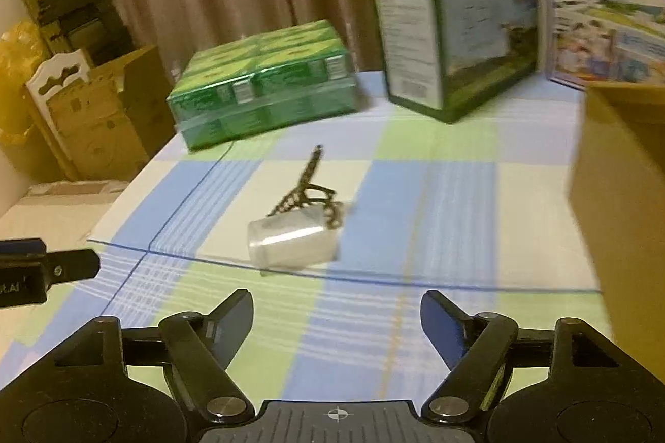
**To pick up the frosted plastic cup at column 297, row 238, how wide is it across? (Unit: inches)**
2.1

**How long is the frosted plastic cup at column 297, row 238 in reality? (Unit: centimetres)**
8.1

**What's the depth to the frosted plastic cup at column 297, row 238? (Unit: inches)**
13.2

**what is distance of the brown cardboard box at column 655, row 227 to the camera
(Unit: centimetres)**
16.3

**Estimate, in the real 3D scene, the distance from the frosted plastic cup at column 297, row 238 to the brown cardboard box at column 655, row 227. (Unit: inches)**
11.0

